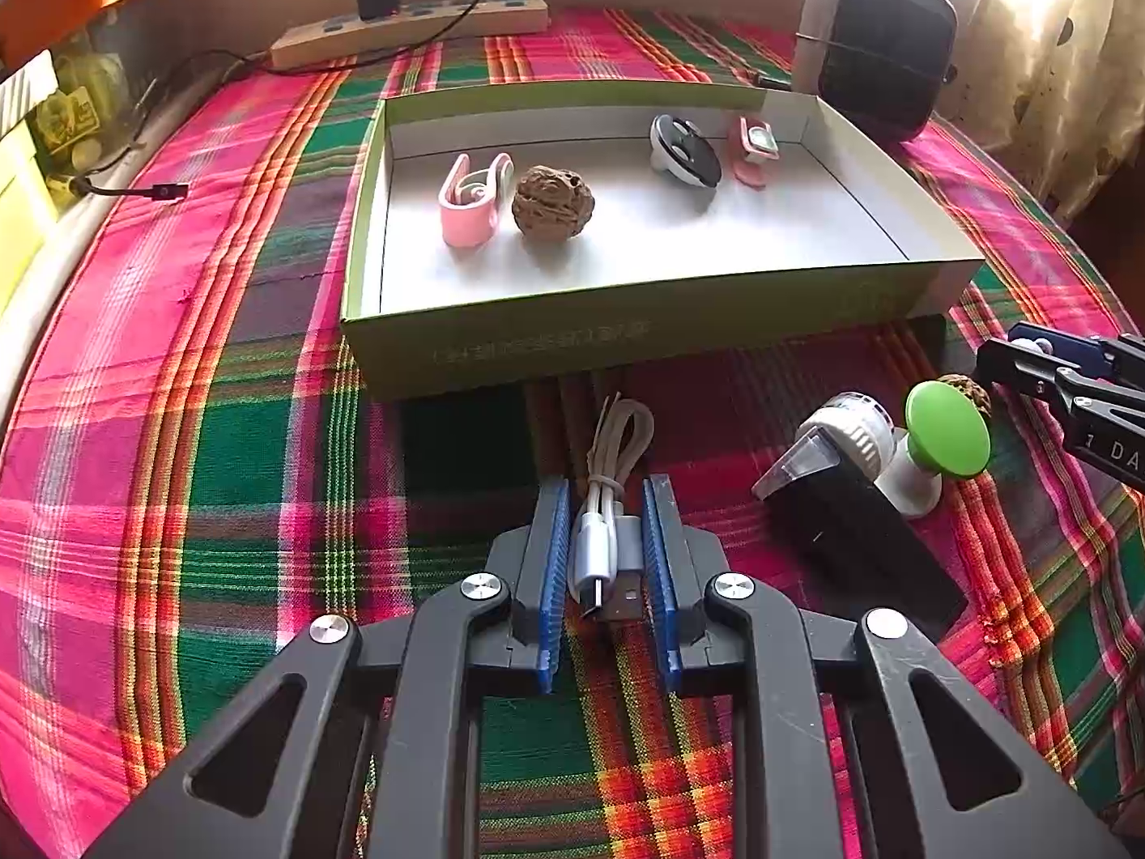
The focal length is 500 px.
Suppose a caption reads 'the pink clip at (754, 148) appears on the right side of the walnut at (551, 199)'. Is the caption in error?
a) no b) yes
a

Suppose the image were accidentally flipped horizontally. Would the pink clip then show up to the left or right of the walnut?
a) right b) left
b

